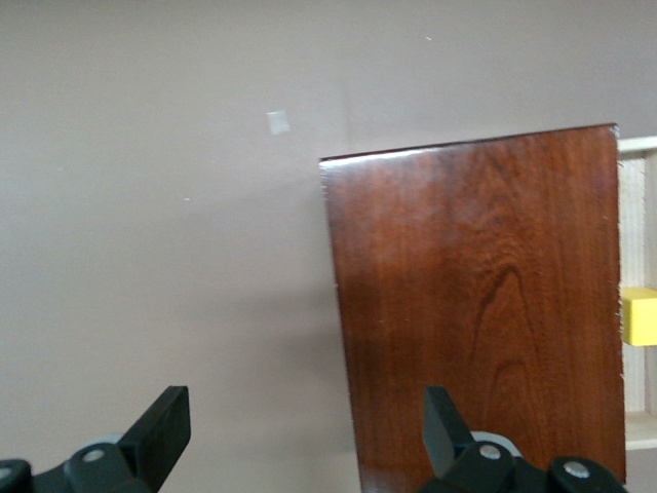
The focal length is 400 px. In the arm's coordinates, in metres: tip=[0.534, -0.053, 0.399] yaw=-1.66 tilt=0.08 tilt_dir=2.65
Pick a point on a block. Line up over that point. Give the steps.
Block: pixel (642, 317)
Spot straight below the gripper: (333, 249)
Gap right in the picture ≈ 0.319 m
Gap up in the picture ≈ -0.051 m
Picture right, in the arm's axes = (cos(yaw), sin(yaw)) = (cos(-1.66), sin(-1.66)) = (-0.089, -0.996)
Picture up, in the arm's axes = (-sin(yaw), cos(yaw)) = (0.996, -0.089)
Move = gap right × picture right + gap up × picture up = 0.319 × (-0.089, -0.996) + (-0.051) × (0.996, -0.089) = (-0.079, -0.313) m
Target = tip + move = (0.534, -0.053) + (-0.079, -0.313) = (0.455, -0.366) m
Length of the move = √((-0.079)² + (-0.313)²) = 0.323 m
Already lined up (within 0.02 m)? 0.323 ≥ 0.02, so no
